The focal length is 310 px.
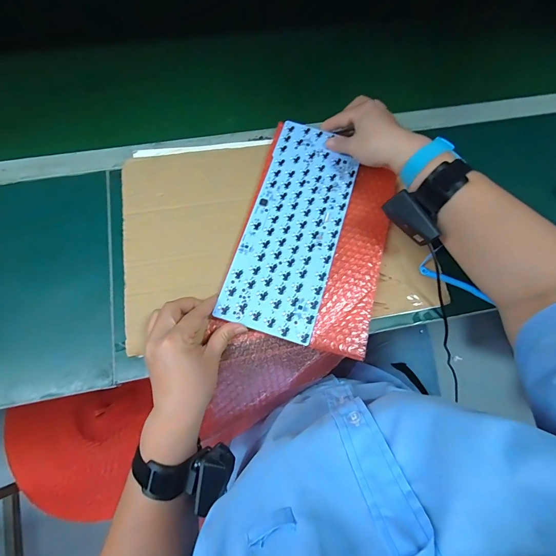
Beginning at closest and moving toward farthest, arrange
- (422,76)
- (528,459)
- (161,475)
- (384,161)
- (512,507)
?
(512,507), (528,459), (161,475), (384,161), (422,76)

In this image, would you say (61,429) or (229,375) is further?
(61,429)

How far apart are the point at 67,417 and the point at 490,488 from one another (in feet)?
3.11

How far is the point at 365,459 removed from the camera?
0.23 meters

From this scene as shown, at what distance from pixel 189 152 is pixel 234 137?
7.5 cm

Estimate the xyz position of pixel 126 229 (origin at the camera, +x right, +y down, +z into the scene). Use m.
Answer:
(-0.204, -0.065, 0.418)

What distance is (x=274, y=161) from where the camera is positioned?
1.449 ft

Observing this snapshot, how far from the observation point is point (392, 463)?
0.22 m

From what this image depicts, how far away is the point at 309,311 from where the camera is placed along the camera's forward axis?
0.37 m

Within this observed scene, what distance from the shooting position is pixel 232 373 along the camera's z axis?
0.37m

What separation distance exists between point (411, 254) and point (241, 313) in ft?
0.80

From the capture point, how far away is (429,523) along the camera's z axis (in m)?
0.18

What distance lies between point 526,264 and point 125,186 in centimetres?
50.0

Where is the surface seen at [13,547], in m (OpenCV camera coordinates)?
(-0.702, 0.714, 0.821)

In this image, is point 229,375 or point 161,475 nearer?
point 161,475

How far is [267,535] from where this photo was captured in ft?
0.65

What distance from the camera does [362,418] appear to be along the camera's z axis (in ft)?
0.86

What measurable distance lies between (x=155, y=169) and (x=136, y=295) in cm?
18.7

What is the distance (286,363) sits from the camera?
1.247ft

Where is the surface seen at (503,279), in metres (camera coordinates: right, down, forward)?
(0.249, 0.001, 0.341)

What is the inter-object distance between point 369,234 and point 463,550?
32.2 centimetres

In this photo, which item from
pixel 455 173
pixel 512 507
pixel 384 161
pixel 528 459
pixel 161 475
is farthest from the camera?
pixel 384 161

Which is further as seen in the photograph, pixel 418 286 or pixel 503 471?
pixel 418 286
